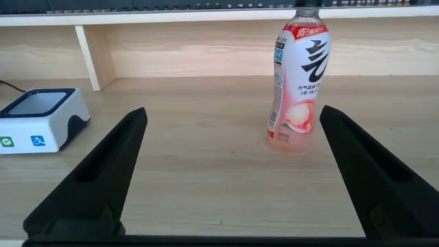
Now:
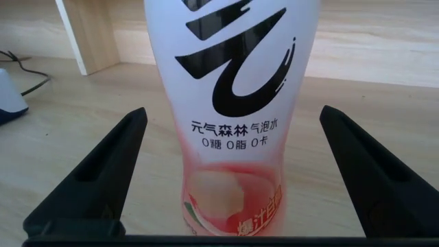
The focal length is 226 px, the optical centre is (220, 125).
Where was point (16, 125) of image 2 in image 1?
[93, 130]
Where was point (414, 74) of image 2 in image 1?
[326, 68]
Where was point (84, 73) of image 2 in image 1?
[97, 88]
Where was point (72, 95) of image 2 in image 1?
[110, 106]
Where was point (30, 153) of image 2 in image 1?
hidden
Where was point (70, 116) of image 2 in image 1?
hidden
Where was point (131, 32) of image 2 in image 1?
[130, 52]
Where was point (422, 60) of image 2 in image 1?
[328, 61]
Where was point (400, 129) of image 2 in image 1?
[329, 96]
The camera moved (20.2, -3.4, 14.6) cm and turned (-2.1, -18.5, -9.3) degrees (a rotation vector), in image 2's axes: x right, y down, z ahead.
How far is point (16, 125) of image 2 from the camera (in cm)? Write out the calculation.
In image 1: (93, 130)
Lens distortion: small
With the camera's turn undone = (93, 130) rotated by (2.1, 18.5, 9.3) degrees = (178, 109)
Disparity in x = 178 - 16 = 162 px
Pixels from centre = 178 - 220 = -42 px
Depth = (focal length × move right - pixels from centre × move ahead) / disparity = (226 × 20.2 - (-42) × 14.6) / 162 = (4565.2 - (-613.2)) / 162 = 5178.4 / 162 = 32.0 cm
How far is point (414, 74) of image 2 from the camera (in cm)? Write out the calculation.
In image 1: (326, 68)
Lens distortion: small
With the camera's turn undone = (326, 68) rotated by (2.1, 18.5, 9.3) degrees = (449, 73)
Disparity in x = 449 - 414 = 35 px
Pixels from centre = 449 - 220 = 229 px
Depth = (focal length × move right - pixels from centre × move ahead) / disparity = (226 × 20.2 - 229 × 14.6) / 35 = (4565.2 - 3343.4) / 35 = 1221.8 / 35 = 34.9 cm
